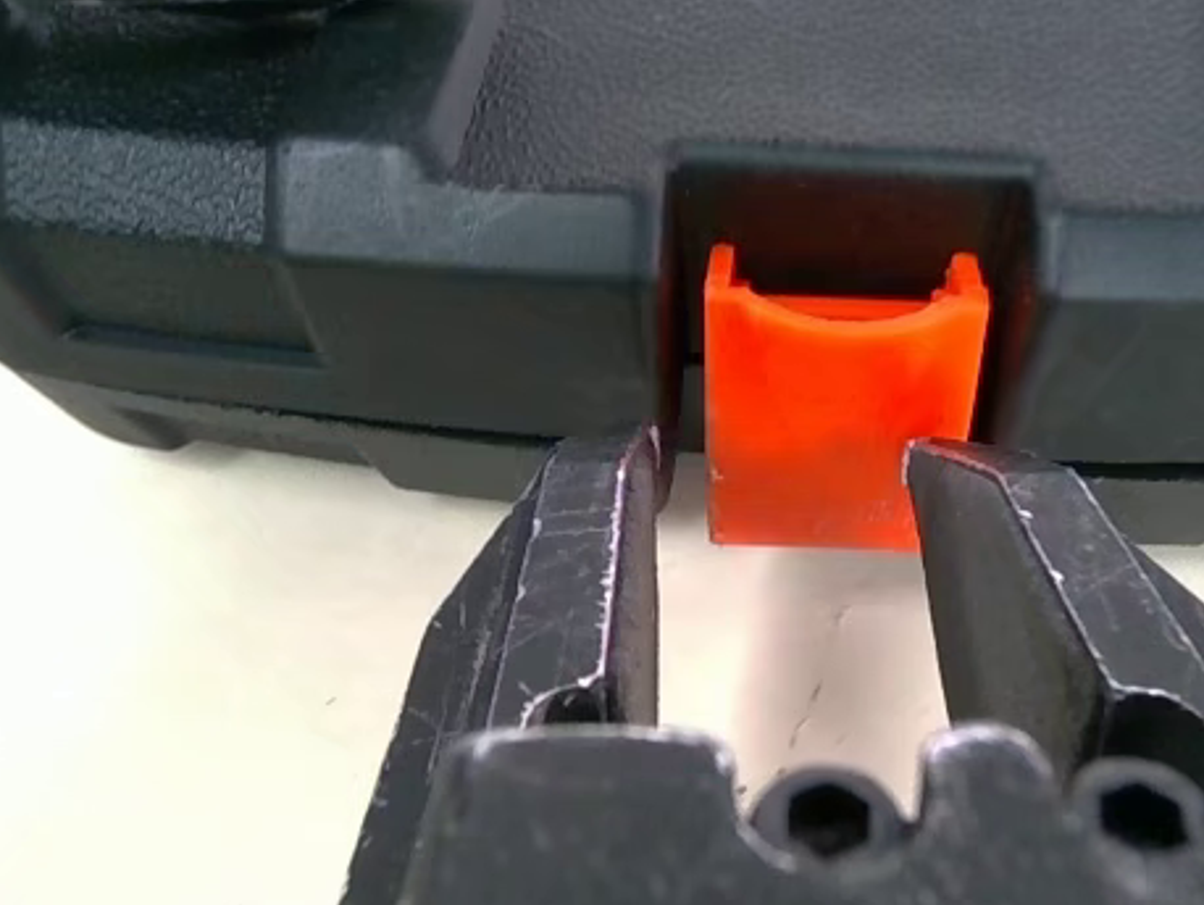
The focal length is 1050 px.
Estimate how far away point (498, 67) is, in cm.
11.0
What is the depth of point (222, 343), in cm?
11.7
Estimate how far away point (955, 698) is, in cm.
9.6
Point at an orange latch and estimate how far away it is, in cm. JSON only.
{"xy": [821, 382], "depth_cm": 10.4}
